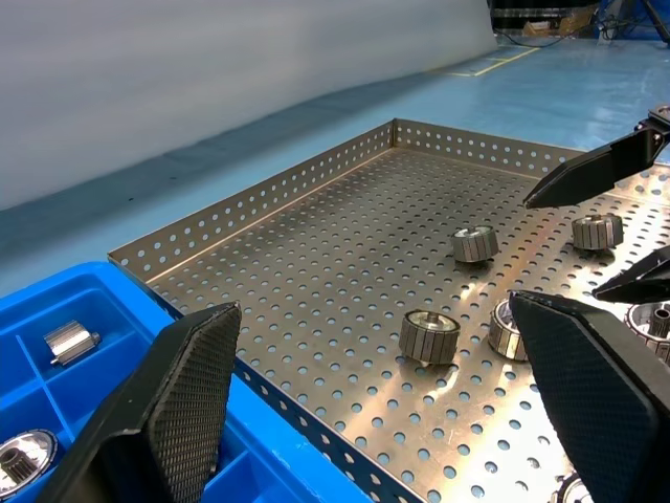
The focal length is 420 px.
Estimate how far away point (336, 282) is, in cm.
33.8
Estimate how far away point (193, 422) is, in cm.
7.4
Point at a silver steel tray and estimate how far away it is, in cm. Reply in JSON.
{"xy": [327, 250], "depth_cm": 37.6}
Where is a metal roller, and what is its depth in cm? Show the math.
Position in the image: (429, 334)
Edges: (401, 332), (457, 342)
Apparent size = sqrt((457 - 401)^2 + (342 - 332)^2) = 57 px
Physical size ≈ 3.5 cm
Distance = focal length * physical size / apparent size = 420 * 3.5 / 57 = 25.8 cm
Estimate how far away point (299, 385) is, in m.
0.259
